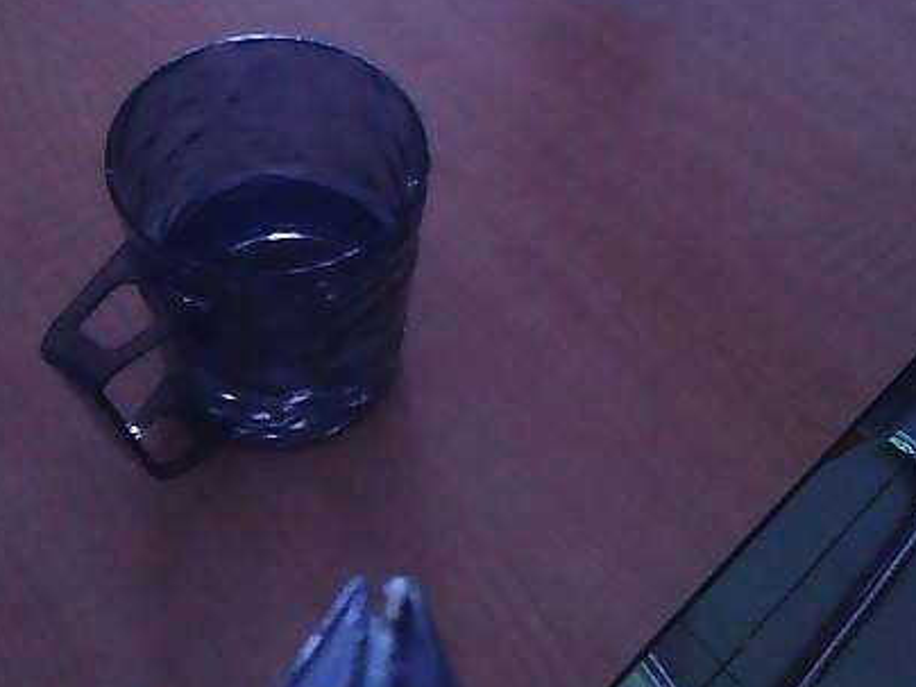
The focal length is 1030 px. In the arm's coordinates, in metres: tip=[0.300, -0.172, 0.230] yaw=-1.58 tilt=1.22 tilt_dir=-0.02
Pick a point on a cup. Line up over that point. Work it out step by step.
Cup: pixel (264, 157)
Going straight down, the gripper lands: below the image
Error right in the image ~ -0.054 m
Error up in the image ~ 0.177 m
Image right, in the arm's axes = (cos(yaw), sin(yaw)) = (cos(-1.58), sin(-1.58)) = (-0.009, -1.000)
Image up, in the arm's axes = (-sin(yaw), cos(yaw)) = (1.000, -0.009)
Move = error right * image right + error up * image up = -0.054 * (-0.009, -1.000) + 0.177 * (1.000, -0.009) = (0.177, 0.052) m
New position = tip + move = (0.300, -0.172) + (0.177, 0.052) = (0.477, -0.120) m
Distance to move = sqrt(0.177**2 + 0.052**2) = 0.184 m
Lined up to begin with (within 0.02 m)? 0.184 >= 0.02, so no
